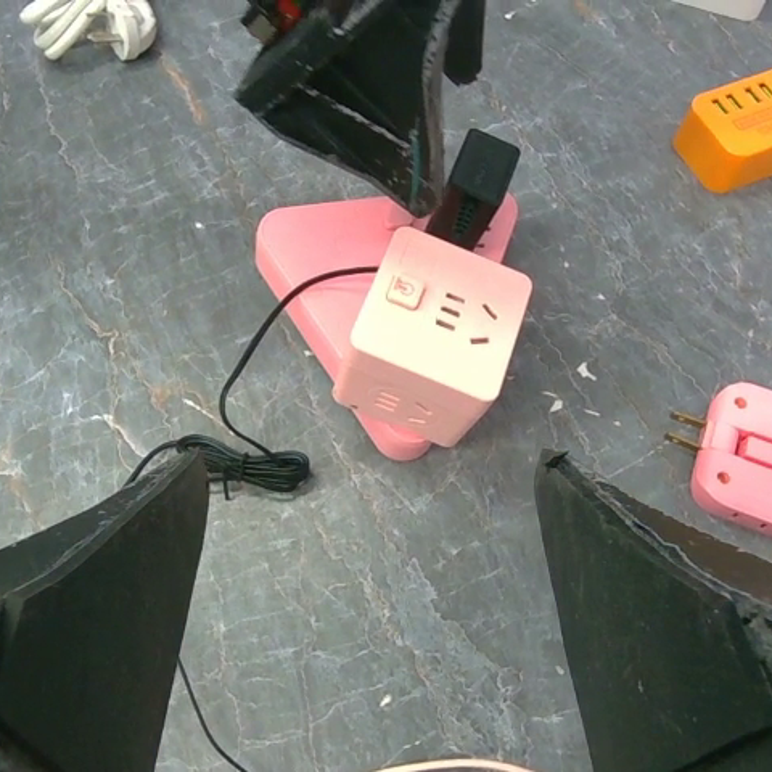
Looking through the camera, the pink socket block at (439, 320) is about 26.2 cm away.
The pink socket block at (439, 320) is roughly 5.9 cm across.
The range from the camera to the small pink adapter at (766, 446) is 31.7 cm.
